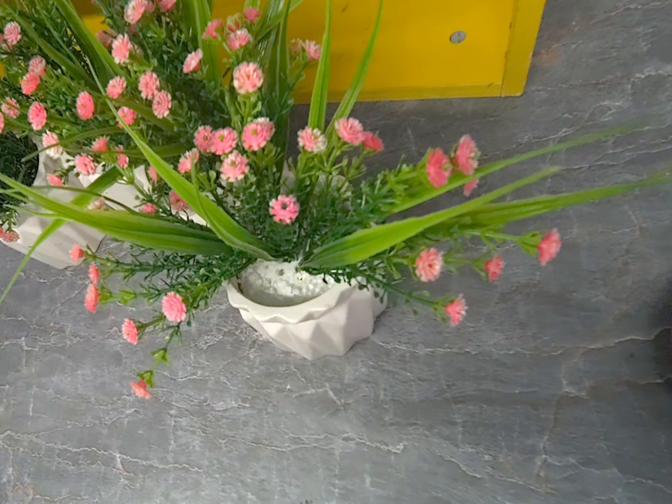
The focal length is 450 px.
### Quick one: depth of point column 359, row 370 (mm)?
approx. 288 mm

### Point column 605, row 118 closer than 200 mm to the lens? Reply YES or NO.
NO

### Quick sanity check: point column 188, row 259 more than 400 mm out from the camera? Reply YES or NO.
NO

### Is it the case that point column 465, row 23 is closer to the camera than point column 507, row 355? Reply YES or NO.
NO

### Is it point column 341, row 127 or point column 548, row 119 that's closer to the camera?
point column 341, row 127

### Distance, point column 507, row 355 to point column 341, row 127 (mm)?
approx. 179 mm

